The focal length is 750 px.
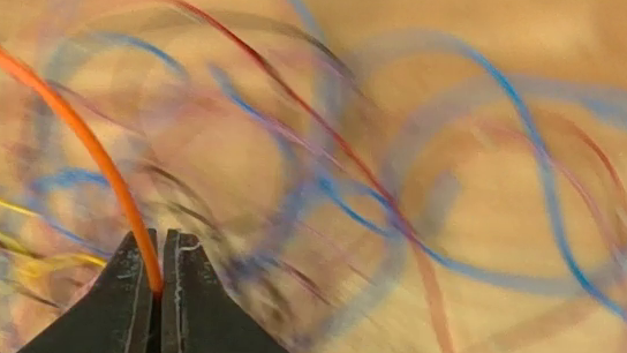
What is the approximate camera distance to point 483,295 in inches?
11.27

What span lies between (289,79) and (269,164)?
38 mm

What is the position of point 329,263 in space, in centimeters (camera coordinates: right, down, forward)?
(0.4, 3.4, 30.0)

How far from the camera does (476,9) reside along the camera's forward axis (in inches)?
12.21

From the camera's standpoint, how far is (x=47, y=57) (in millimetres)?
353

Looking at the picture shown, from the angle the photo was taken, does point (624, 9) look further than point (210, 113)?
No

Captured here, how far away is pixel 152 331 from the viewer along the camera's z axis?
0.095 meters

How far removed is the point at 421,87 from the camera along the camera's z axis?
308mm

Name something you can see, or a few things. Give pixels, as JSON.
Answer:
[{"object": "orange cable", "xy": [17, 64]}]

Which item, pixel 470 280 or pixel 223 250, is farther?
pixel 223 250

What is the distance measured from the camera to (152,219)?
0.321 meters

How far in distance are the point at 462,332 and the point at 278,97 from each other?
11.8cm

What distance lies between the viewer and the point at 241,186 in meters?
0.315

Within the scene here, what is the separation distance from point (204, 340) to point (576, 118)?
0.234 meters

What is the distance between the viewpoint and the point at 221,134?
323 mm

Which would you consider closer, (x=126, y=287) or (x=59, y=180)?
(x=126, y=287)

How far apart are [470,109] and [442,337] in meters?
0.087

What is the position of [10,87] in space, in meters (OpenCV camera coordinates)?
(-0.153, -0.045, 0.355)
